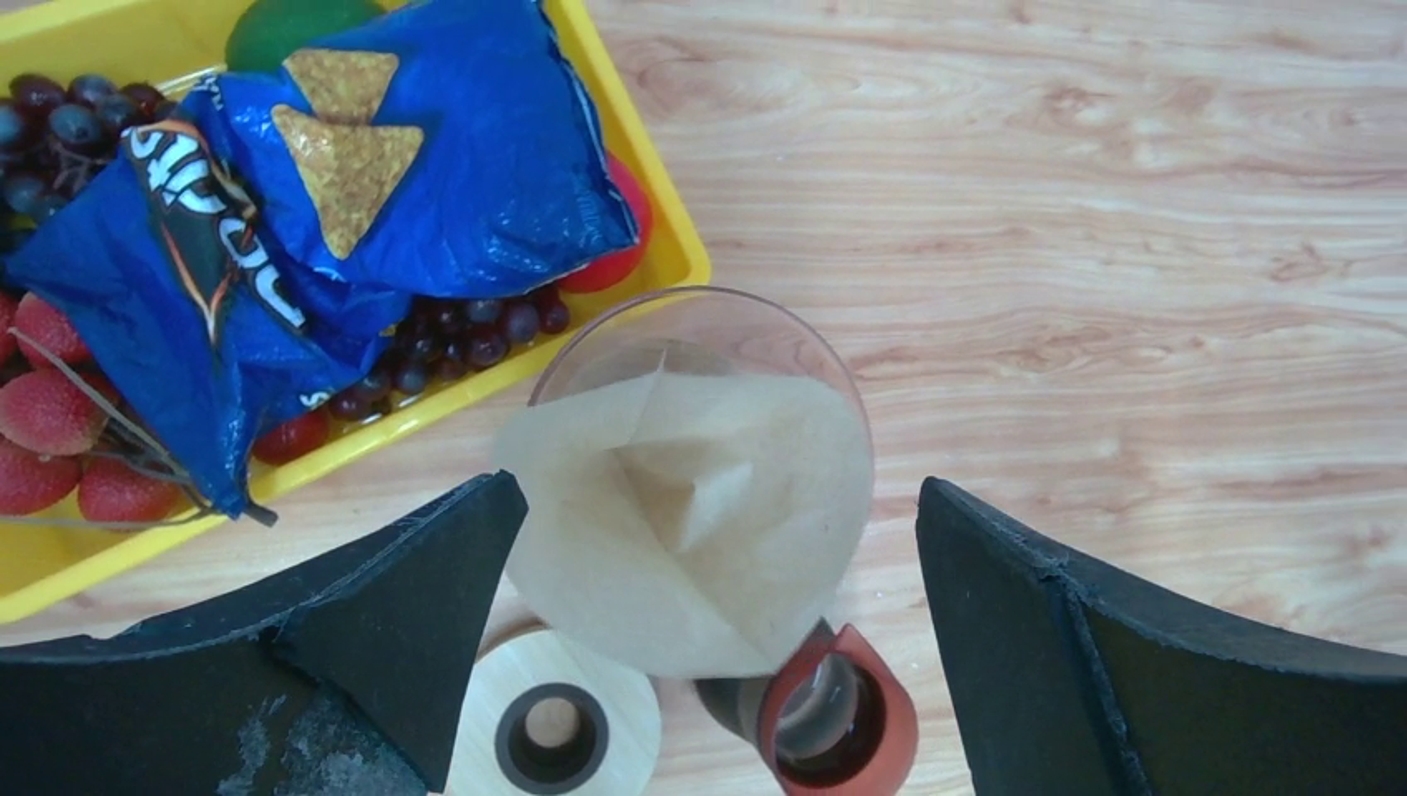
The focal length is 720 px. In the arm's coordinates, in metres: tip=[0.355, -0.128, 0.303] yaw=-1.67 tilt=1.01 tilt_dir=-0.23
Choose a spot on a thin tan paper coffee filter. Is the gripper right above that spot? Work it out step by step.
Thin tan paper coffee filter: at (696, 471)
Spot straight below the gripper: (677, 486)
Gap right in the picture ≈ 0.005 m
Gap up in the picture ≈ 0.004 m
Picture right, in the arm's axes = (cos(yaw), sin(yaw)) = (cos(-1.67), sin(-1.67)) = (-0.099, -0.995)
Picture up, in the arm's axes = (-sin(yaw), cos(yaw)) = (0.995, -0.099)
Move = gap right · picture right + gap up · picture up = 0.005 · (-0.099, -0.995) + 0.004 · (0.995, -0.099) = (0.003, -0.005) m
Goal = tip + move = (0.355, -0.128) + (0.003, -0.005) = (0.358, -0.133) m
Distance to move = √(0.003² + (-0.005)²) = 0.006 m
Lined up (within 0.02 m)? 0.006 < 0.02, so yes
